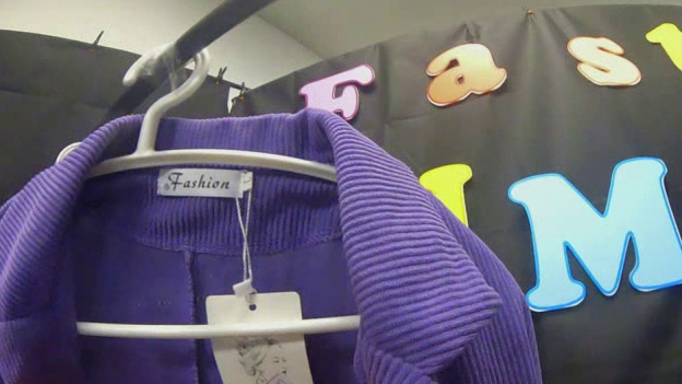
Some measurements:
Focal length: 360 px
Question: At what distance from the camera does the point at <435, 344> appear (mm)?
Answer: 93 millimeters

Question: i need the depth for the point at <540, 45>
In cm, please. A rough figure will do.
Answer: 79 centimeters

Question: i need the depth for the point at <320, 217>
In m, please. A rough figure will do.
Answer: 0.16 meters

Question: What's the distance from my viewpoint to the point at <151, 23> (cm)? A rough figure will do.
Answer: 149 centimeters

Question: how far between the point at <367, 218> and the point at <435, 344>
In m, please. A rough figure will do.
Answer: 0.05 meters

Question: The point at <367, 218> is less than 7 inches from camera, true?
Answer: yes

